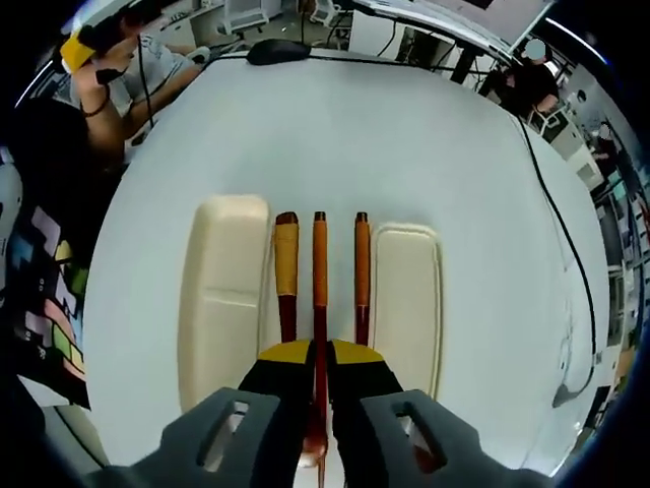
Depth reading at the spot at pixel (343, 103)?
Roughly 196 millimeters

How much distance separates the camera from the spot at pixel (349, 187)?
Roughly 157 millimeters

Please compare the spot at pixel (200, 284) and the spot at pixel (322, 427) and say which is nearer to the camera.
The spot at pixel (322, 427)

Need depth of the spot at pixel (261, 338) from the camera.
Roughly 119 millimeters

